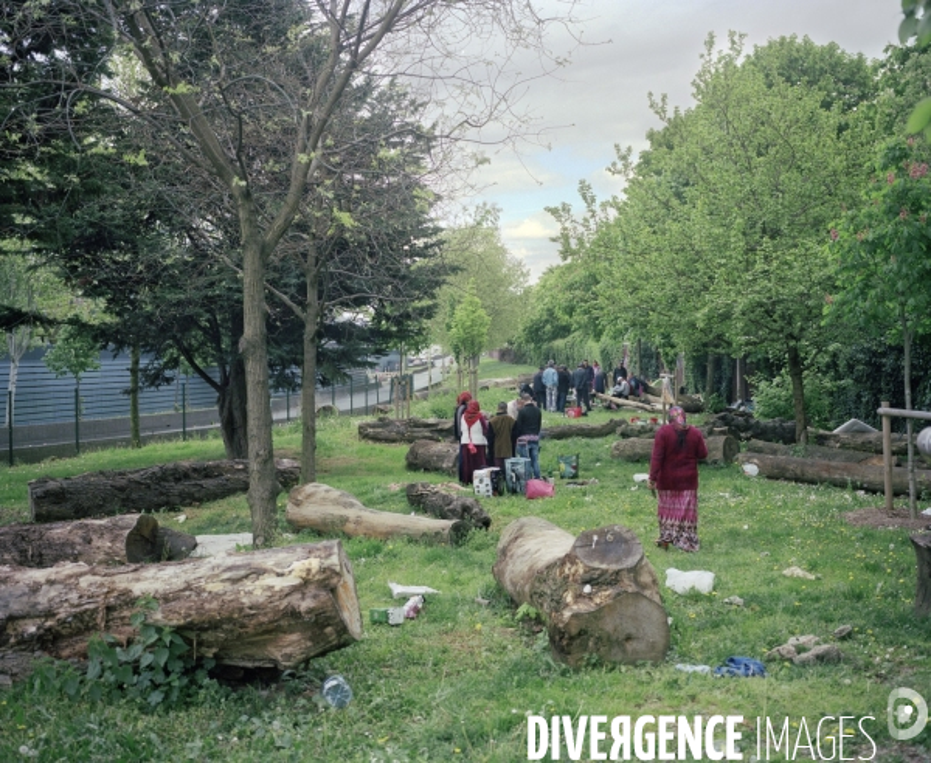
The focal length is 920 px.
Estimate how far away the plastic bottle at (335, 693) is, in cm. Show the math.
Endpoints: (336, 674), (336, 708)
Real size ≈ 23.5 cm
Size in pixels = 708 - 674 = 34 px
Depth = focal length · real size / size in pixels = 920 · 23.5 / 34 = 635.9 cm
